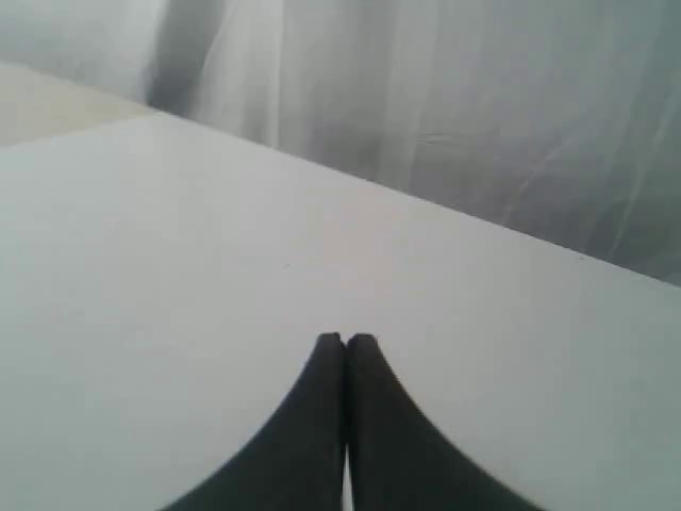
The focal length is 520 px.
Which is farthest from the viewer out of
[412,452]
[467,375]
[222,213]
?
[222,213]

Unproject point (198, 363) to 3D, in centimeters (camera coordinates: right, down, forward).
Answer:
(-9.8, 9.2, 36.7)

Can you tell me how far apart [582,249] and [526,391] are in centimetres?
39.6

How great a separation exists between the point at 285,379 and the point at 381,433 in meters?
0.307

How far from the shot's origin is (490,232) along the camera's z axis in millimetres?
703

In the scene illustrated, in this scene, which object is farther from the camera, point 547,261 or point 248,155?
point 248,155

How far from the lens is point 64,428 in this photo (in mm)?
300

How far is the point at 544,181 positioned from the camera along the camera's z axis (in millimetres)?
736

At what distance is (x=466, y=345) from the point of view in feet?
1.497

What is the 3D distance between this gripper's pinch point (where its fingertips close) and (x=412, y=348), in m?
0.327

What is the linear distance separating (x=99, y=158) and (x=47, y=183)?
99 mm

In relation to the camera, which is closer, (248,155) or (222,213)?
(222,213)

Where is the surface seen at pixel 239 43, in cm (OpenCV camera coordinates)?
(-15.7, -30.2, 84.3)

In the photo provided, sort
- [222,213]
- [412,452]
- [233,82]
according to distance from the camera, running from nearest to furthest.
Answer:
[412,452] < [222,213] < [233,82]

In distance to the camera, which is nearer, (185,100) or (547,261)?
(547,261)

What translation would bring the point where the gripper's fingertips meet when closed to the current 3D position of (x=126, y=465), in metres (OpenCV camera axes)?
(-0.117, 0.095, 0.167)

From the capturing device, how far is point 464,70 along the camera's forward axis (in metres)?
0.719

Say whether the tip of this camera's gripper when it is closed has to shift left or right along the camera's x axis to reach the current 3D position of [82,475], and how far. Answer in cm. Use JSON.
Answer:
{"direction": "left", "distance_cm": 13.5}

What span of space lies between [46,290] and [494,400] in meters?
0.352

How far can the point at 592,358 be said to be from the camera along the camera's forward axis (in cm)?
48.3

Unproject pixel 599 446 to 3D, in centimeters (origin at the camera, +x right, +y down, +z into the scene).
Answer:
(18.8, 15.4, 38.2)

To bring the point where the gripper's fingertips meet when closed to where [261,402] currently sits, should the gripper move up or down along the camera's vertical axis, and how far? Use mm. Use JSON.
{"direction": "down", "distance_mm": 81}

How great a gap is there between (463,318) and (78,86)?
75.8 cm

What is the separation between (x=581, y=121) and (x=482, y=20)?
7.25 inches

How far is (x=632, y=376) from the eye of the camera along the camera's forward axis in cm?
47.1

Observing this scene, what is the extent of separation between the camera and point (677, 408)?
17.49 inches

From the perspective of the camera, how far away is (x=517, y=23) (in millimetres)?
670
